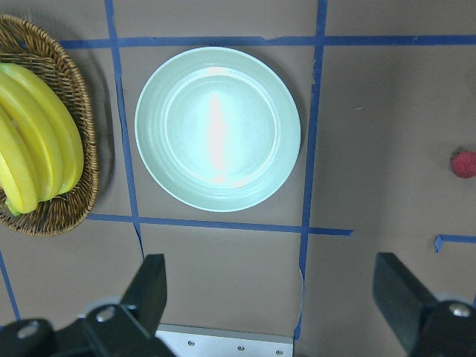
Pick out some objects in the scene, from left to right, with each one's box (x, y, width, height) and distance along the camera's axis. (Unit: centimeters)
brown wicker basket: [0, 13, 99, 223], 41.3 cm
yellow banana bunch: [0, 63, 84, 130], 41.3 cm
yellow banana bunch: [0, 108, 38, 106], 36.2 cm
light green plate: [135, 47, 165, 165], 42.2 cm
white metal plate: [156, 324, 137, 33], 55.6 cm

